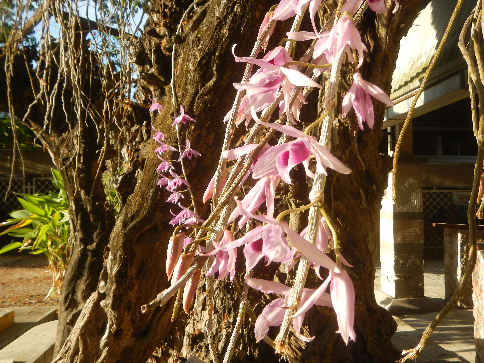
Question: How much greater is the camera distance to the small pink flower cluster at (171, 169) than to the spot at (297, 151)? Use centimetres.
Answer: 56

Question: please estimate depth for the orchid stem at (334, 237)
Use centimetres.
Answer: 41

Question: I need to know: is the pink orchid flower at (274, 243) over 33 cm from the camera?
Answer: Yes

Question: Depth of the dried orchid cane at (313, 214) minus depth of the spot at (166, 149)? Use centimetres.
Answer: -61

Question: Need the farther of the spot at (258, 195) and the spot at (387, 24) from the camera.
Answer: spot at (387, 24)

